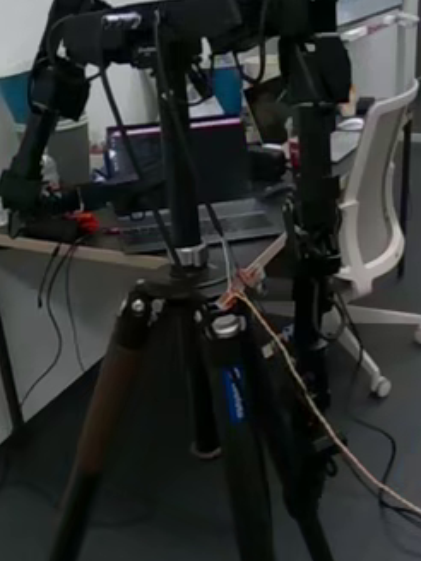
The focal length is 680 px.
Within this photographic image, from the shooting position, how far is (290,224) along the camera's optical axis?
66.1 cm

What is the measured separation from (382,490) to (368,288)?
1.948 feet

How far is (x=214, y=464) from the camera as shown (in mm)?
1898

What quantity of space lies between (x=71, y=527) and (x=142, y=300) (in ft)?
1.07

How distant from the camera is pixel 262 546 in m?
0.76

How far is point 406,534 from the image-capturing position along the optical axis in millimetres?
1642

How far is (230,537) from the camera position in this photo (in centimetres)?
164.7

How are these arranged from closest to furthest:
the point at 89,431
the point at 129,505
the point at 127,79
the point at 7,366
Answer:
the point at 89,431, the point at 129,505, the point at 7,366, the point at 127,79

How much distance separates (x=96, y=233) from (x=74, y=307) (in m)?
0.62

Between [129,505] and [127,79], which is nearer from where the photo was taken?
[129,505]

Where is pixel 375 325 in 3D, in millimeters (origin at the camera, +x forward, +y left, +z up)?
(2543, -612, -167)

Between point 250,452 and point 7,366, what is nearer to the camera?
point 250,452

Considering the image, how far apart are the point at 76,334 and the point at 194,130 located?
0.86 metres

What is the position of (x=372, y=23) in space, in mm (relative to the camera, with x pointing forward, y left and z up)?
(3654, -875, 1400)

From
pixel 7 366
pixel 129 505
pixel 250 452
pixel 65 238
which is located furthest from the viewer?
pixel 7 366

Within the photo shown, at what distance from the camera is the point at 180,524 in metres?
1.70

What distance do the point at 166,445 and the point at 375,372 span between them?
0.69 meters

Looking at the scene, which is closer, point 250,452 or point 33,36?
point 250,452

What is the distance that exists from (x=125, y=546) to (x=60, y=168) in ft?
3.15

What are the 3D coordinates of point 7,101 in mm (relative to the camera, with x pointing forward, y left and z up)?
(1722, 529, 468)

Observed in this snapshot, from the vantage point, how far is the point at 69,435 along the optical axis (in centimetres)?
203.9

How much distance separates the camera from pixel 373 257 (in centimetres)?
215.0

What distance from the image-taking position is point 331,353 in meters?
2.39
